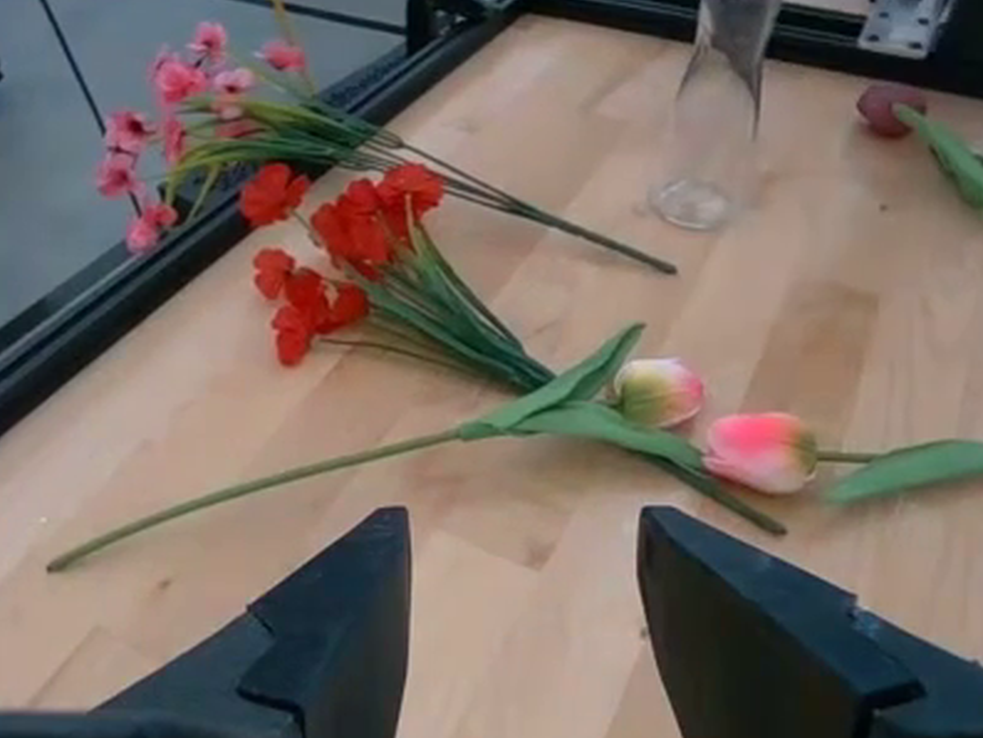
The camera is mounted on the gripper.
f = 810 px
Suppose the picture is rotated 180 degrees. Which side of the gripper would the long green leaf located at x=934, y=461 then be on, right or left? -> left
Which half of the picture (left or right) would you mask so that the long green leaf stays visible? -> left
